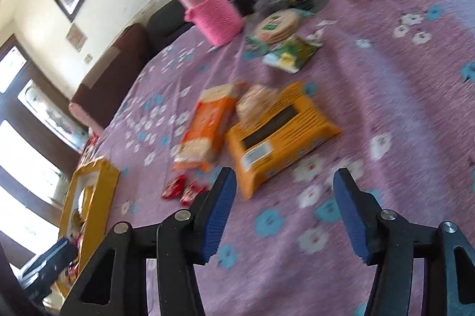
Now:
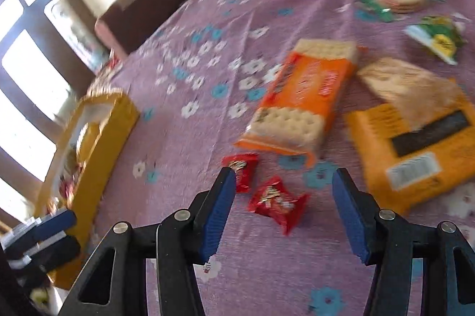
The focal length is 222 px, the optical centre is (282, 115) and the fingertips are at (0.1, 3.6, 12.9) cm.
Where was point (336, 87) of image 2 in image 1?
[218, 117]
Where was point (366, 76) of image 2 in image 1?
[238, 104]
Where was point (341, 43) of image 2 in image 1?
[225, 86]
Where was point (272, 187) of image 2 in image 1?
[188, 188]
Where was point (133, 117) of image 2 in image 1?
[116, 175]
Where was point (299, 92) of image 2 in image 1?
[199, 127]
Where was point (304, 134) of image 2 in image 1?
[200, 152]
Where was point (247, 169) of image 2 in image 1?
[178, 183]
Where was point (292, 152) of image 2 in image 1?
[197, 165]
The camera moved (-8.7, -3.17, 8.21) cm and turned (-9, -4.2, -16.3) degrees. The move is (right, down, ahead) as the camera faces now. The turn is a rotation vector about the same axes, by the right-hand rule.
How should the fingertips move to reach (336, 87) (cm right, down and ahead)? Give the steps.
Same point in image 1: (218, 117)
Lens distortion: small
With the camera's turn undone = (218, 117) rotated by (9, 4.2, 16.3) degrees = (241, 67)
Parallax in x = 241 - 336 = -95 px
Pixels from centre = 241 - 282 = -41 px
Depth = (focal length * move right - pixels from centre * move ahead) / parallax = (222 * (-8.7) - (-41) * 8.21) / (-95) = (-1931.4 - (-336.61)) / (-95) = -1594.79 / (-95) = 16.8 cm
Right of the camera = (x - centre x) * depth / focal length = (336 - 282) * 16.8 / 222 = 4.1 cm
Down from the camera = (y - centre y) * depth / focal length = (87 - 115) * 16.8 / 222 = -2.1 cm
From the fingertips = (right, down, depth) - fingertips = (4.1, -2.1, 16.8) - (0.1, 3.6, 12.9) = (4.0, -5.7, 3.9) cm
Between the fingers? no
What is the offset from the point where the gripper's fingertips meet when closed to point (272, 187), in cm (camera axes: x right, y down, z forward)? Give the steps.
Same point in image 1: (188, 188)
Lens distortion: too large to triangulate
Depth by eye ≈ 13.7 cm
Right of the camera ≈ -0.7 cm
Down from the camera ≈ 4.6 cm
From the fingertips = (right, down, depth) - fingertips = (-0.7, 4.6, 13.7) - (0.1, 3.6, 12.9) = (-0.8, 1.0, 0.8) cm
Between the fingers? maybe
